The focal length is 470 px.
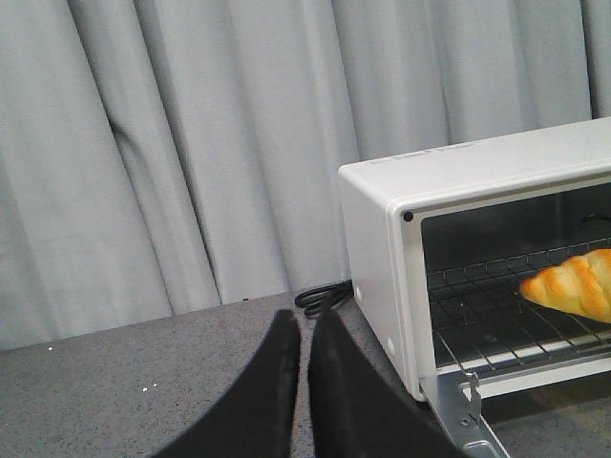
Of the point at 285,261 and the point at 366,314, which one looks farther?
the point at 285,261

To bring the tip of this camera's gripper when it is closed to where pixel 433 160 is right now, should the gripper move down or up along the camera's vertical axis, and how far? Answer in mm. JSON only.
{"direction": "up", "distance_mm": 84}

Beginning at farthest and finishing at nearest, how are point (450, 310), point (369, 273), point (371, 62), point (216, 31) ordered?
point (371, 62)
point (216, 31)
point (450, 310)
point (369, 273)

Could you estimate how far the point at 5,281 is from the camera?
670 millimetres

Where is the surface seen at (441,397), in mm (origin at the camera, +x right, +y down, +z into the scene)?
(109, 151, 381)

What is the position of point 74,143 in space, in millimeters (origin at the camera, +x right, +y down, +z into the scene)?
(-306, -88, 628)

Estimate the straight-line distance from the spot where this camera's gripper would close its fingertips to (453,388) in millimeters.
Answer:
318

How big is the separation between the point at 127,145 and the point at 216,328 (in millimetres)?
279

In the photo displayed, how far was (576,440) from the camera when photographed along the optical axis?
0.369 metres

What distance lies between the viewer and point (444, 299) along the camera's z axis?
53.6cm

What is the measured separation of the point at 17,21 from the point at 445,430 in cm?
65.1

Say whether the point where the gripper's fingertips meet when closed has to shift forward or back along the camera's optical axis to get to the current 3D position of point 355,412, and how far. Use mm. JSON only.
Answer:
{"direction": "back", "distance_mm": 46}

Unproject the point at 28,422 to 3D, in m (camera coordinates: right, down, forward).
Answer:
(-0.298, 0.228, 0.509)

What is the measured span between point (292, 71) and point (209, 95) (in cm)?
12.2

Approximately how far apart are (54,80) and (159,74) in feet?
0.421

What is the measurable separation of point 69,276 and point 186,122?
11.15 inches

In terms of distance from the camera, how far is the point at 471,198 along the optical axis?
1.205ft

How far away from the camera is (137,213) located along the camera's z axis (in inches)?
26.34

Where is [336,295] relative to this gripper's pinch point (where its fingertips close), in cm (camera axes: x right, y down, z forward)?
(4.3, 8.6, 54.1)

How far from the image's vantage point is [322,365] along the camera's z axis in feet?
0.286

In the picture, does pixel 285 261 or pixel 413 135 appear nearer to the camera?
pixel 413 135

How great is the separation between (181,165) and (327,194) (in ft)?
0.710

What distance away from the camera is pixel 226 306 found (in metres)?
0.702

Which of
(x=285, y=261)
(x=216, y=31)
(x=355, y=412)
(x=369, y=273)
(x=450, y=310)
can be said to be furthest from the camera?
(x=285, y=261)

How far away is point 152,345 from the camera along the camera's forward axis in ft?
2.049

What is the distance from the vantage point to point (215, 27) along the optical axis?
24.47 inches

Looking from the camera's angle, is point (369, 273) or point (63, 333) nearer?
point (369, 273)
